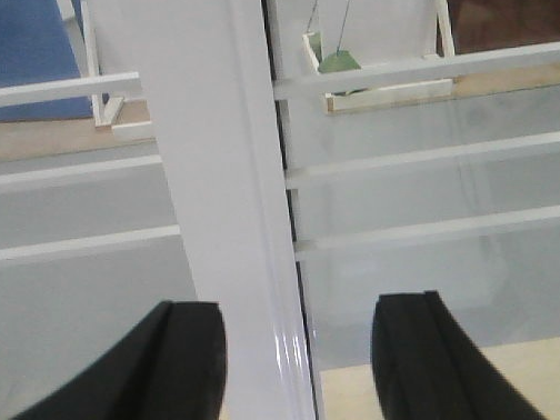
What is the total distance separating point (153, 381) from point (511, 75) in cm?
33.3

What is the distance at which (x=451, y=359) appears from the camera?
0.294 ft

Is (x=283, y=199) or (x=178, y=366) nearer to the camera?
(x=178, y=366)

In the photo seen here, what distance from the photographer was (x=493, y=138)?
37.6 centimetres

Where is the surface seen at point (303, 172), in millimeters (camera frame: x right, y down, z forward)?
(17, -26, 378)

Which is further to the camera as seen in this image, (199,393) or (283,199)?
(283,199)

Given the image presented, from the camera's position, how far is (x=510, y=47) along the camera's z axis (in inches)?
13.48

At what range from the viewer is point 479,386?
83mm

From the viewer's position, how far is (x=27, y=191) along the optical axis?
403 mm

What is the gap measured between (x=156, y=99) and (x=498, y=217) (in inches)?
10.29

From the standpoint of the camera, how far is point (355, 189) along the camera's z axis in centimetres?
38.9

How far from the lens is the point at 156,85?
1.106 ft

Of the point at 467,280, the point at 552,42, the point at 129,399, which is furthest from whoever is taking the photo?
the point at 467,280

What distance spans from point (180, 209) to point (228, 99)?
3.41 inches

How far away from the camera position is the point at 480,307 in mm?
467

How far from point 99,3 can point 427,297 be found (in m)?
0.319

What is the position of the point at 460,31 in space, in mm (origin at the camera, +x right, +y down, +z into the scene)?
(112, -110, 336)

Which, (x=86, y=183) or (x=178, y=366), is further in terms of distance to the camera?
(x=86, y=183)

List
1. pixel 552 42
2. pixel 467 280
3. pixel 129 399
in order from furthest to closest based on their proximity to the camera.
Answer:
pixel 467 280
pixel 552 42
pixel 129 399

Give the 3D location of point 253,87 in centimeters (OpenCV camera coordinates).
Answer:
(-1.6, -7.6, 34.0)

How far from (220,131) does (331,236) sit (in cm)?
11.6

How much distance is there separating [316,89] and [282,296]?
0.167 metres

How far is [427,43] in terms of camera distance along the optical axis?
0.338 m
